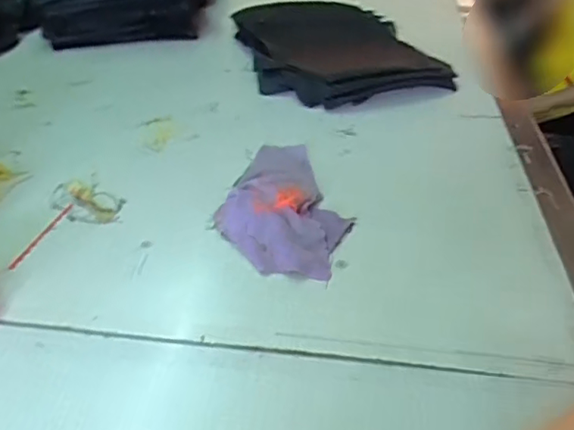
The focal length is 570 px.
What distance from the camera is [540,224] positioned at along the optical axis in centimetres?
71.3

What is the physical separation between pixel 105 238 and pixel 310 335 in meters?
0.26

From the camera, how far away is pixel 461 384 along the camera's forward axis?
509 mm

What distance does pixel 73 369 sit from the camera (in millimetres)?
506

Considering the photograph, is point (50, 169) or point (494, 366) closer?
point (494, 366)

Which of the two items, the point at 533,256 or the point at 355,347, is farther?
the point at 533,256

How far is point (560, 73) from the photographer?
1.64m

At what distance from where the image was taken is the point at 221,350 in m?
0.53

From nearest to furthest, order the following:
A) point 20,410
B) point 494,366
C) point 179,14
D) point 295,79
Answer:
point 20,410, point 494,366, point 295,79, point 179,14

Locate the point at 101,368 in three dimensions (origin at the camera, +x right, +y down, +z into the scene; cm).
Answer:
(-16.6, 13.7, 50.9)

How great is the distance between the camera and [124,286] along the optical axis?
587 millimetres

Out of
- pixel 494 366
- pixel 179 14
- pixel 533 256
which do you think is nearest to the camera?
pixel 494 366

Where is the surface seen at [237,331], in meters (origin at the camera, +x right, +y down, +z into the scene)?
(-0.048, 0.112, 0.546)

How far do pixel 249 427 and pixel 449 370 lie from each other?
0.19 metres

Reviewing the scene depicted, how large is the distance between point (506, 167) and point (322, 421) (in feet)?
1.60

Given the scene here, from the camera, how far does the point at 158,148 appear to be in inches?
31.90

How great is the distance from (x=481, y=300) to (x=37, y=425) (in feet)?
1.42

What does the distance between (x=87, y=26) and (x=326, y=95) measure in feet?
1.57

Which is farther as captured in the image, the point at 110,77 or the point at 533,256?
the point at 110,77

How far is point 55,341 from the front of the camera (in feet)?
1.75

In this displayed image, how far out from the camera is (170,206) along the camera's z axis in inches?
27.10

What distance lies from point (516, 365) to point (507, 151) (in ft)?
1.30

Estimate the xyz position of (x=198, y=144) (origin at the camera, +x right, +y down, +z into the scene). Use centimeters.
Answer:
(-12.7, -10.2, 81.9)
